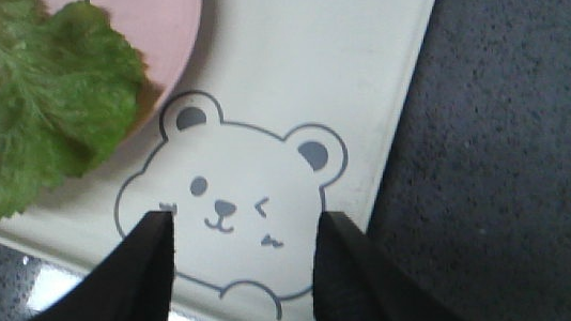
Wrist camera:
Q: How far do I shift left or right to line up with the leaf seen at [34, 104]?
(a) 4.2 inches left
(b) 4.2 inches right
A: (a) 4.2 inches left
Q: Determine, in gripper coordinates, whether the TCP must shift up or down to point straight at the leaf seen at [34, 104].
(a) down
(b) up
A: (a) down
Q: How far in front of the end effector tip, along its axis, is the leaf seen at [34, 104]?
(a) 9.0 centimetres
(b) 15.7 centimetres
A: (b) 15.7 centimetres
